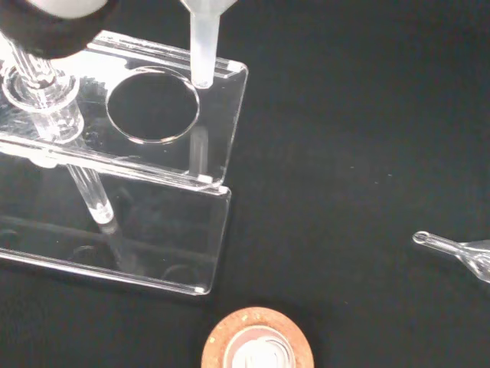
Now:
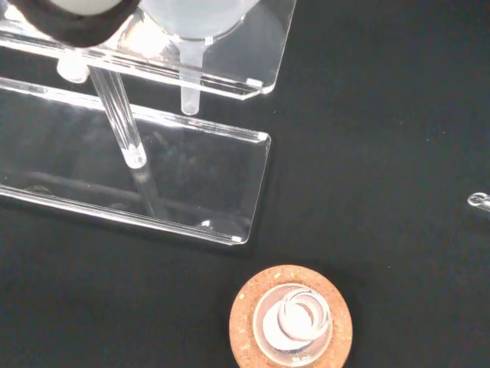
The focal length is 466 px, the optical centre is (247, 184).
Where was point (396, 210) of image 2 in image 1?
[348, 249]
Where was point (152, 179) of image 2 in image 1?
[119, 231]
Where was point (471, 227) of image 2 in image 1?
[415, 261]
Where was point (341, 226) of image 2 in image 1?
[299, 267]
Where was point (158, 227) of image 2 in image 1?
[126, 280]
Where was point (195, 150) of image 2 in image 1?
[160, 202]
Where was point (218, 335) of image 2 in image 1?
out of view
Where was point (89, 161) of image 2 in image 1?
[57, 218]
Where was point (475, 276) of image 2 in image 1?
[422, 306]
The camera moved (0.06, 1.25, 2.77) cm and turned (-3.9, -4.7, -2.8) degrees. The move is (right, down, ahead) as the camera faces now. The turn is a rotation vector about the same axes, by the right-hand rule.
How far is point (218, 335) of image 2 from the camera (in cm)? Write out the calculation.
Match in image 1: out of view, so can't triangulate
Depth by eye ≈ 32.4 cm
